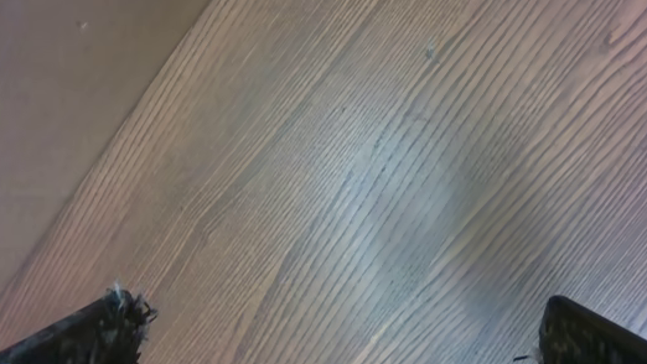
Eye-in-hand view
Query: Give the depth of the surface at (108, 120) relative to the camera. Report lengths in mm. Roughly is fine.
Result: 474
Query: Let me know the depth of the plain wall located at (55, 58). Report lengths in mm. Roughly is fine.
Result: 380
Query: which is deeper the surface at (84, 342) or the surface at (143, 175)
Result: surface at (143, 175)
